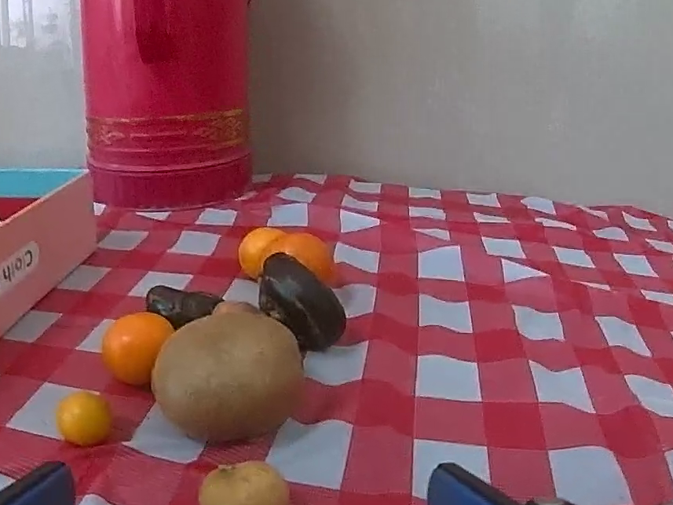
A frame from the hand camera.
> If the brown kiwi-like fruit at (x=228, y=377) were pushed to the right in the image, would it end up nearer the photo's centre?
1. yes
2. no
1
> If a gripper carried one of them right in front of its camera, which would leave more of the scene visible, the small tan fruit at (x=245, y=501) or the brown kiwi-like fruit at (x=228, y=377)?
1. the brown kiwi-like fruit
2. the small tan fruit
2
